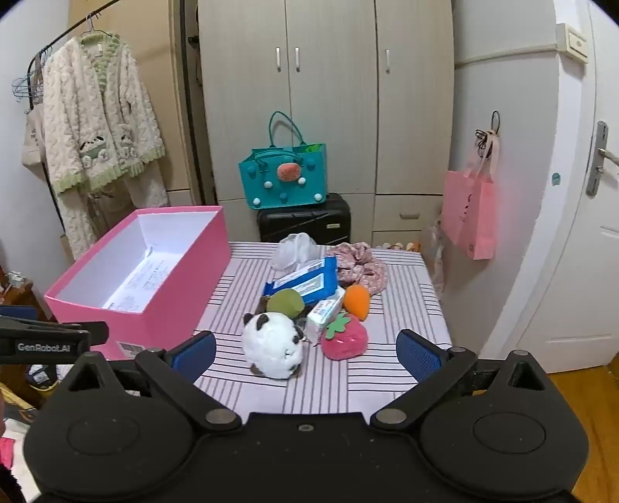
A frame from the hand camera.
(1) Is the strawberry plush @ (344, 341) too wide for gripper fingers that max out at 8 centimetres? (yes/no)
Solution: No.
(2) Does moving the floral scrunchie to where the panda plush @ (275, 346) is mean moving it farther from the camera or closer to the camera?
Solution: Closer.
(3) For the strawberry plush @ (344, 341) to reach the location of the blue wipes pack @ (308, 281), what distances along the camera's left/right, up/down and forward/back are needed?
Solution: 4.3 centimetres to the left, 6.9 centimetres up, 6.9 centimetres forward.
